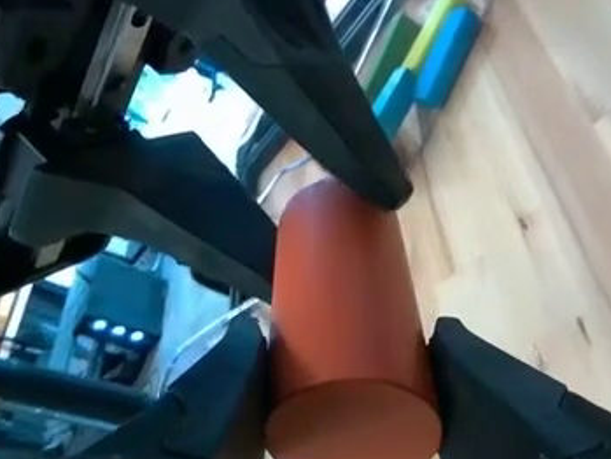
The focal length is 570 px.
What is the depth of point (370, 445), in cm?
9.2
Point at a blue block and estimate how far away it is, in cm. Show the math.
Pixel: (457, 32)
Edges: (423, 106), (469, 9)
Size in the image = √((469 − 423)² + (106 − 9)²) = 107 px
Physical size ≈ 7.8 cm
Distance = focal length × physical size / size in the image = 570 × 7.8 / 107 = 41.6 cm
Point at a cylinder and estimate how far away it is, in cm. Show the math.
Pixel: (352, 426)
Edges: (275, 332), (422, 332)
Size in the image = 422 − 275 = 147 px
Physical size ≈ 2.5 cm
Distance = focal length × physical size / size in the image = 570 × 2.5 / 147 = 9.7 cm
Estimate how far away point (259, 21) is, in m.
0.112
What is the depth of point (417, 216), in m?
0.414
